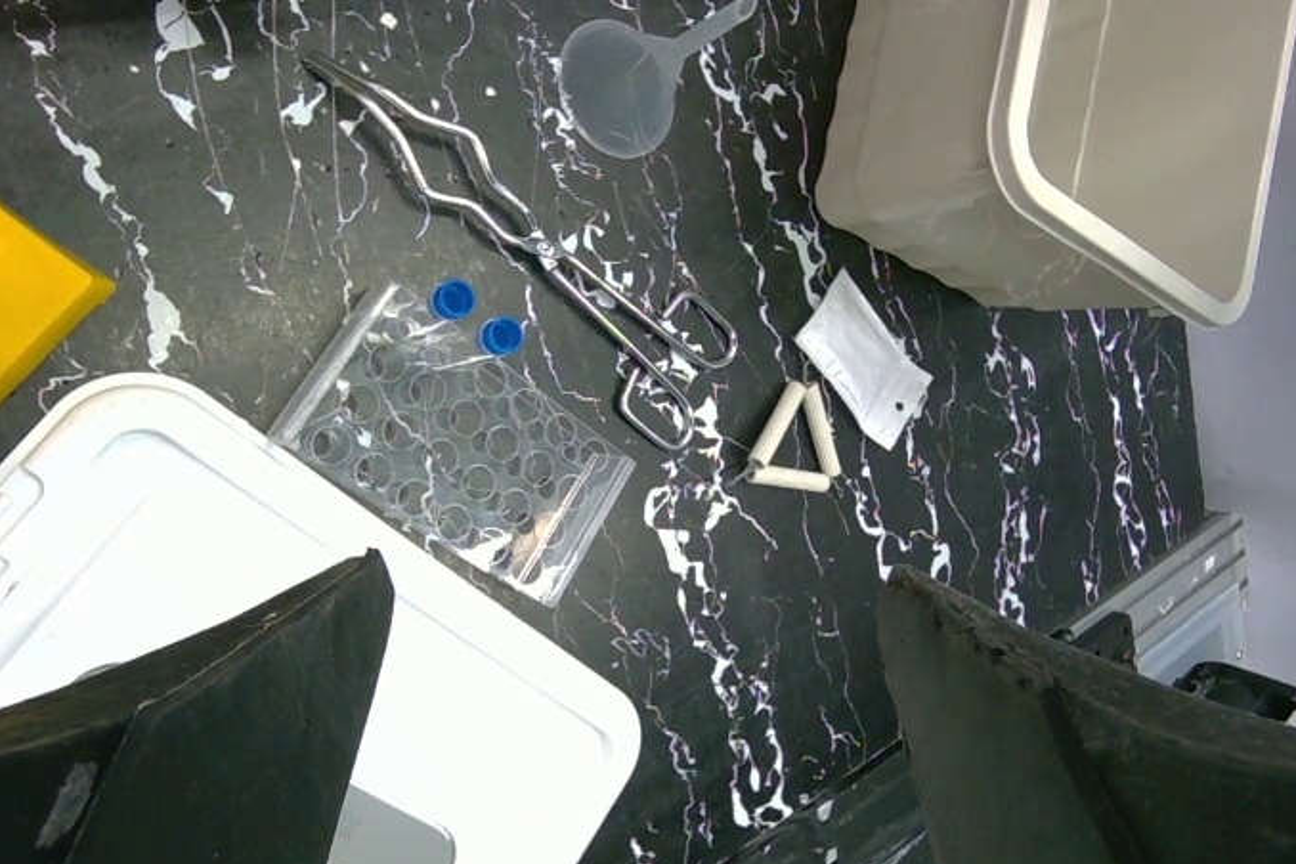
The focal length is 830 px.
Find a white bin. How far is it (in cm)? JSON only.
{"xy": [991, 182], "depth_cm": 34.2}
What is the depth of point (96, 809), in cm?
6.9
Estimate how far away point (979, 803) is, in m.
0.103
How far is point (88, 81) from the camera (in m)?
0.287
